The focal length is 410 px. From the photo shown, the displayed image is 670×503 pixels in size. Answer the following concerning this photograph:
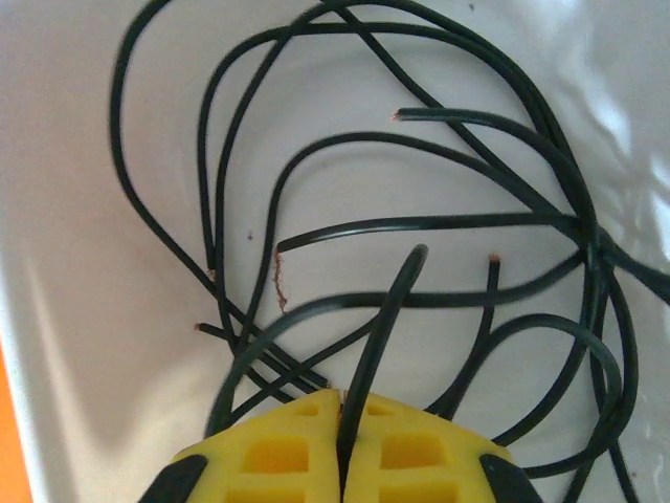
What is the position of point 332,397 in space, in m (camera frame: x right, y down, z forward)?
(-0.001, 0.029, 0.085)

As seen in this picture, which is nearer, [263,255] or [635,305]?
[635,305]

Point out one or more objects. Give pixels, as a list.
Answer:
- black cables (419, 220)

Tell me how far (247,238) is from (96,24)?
76 mm

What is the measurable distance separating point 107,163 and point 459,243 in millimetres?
112

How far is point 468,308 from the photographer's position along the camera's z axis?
13.2 centimetres

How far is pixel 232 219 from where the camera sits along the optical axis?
0.150m

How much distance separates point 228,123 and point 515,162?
98 millimetres

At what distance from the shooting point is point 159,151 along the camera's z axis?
0.455 feet

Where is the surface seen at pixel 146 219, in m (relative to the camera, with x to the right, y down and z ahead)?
(-0.061, -0.012, 0.132)

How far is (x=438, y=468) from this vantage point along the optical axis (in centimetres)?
6.0

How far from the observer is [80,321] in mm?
108

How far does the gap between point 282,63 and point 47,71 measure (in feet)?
0.229

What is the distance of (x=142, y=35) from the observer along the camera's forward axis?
0.120 meters

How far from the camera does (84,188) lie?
117 mm

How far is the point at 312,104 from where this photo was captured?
142 mm

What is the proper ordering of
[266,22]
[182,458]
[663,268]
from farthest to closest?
1. [266,22]
2. [663,268]
3. [182,458]
